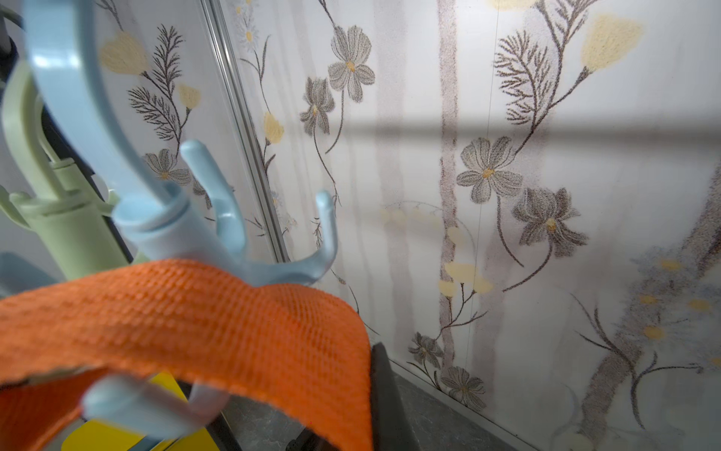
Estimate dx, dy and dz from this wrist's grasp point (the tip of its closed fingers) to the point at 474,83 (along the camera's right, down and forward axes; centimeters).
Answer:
(15.2, -22.8, 26.2)

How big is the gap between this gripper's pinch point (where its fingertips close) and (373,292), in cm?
57.8

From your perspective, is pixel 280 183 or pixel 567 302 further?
pixel 280 183

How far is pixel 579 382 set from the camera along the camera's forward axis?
16.69 inches

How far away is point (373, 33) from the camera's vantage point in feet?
1.351

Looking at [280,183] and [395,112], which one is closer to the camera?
[395,112]

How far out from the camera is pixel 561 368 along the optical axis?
434mm

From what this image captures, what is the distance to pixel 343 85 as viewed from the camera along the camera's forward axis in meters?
0.478

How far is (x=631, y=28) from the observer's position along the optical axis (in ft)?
0.844

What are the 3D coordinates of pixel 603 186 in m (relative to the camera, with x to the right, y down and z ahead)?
(0.296, -0.037, 0.315)

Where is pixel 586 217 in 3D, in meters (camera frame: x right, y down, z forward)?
(0.294, -0.001, 0.338)

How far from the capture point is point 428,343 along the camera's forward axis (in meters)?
0.608

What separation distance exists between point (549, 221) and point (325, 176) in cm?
44.0

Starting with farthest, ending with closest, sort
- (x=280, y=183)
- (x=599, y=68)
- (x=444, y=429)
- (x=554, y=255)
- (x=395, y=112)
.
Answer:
(x=280, y=183), (x=444, y=429), (x=395, y=112), (x=554, y=255), (x=599, y=68)

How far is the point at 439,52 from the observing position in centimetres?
36.7

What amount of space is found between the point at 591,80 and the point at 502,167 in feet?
0.420

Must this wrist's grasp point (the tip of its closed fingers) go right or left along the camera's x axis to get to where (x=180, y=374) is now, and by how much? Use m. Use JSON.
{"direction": "left", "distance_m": 0.039}

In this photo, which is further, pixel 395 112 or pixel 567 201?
pixel 395 112

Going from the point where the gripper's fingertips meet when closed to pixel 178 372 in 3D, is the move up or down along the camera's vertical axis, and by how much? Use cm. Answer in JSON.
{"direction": "up", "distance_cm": 2.1}

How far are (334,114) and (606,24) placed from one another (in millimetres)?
404

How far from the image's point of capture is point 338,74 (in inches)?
18.81

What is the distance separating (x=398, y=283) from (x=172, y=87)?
66.0 cm

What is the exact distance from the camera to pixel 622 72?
27.2 centimetres

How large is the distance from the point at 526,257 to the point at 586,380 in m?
0.218

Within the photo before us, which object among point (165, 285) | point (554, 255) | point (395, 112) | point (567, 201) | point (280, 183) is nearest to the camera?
point (165, 285)

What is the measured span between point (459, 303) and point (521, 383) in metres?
0.180

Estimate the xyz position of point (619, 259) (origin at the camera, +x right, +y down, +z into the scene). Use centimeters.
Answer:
(33.4, 5.0, 33.3)
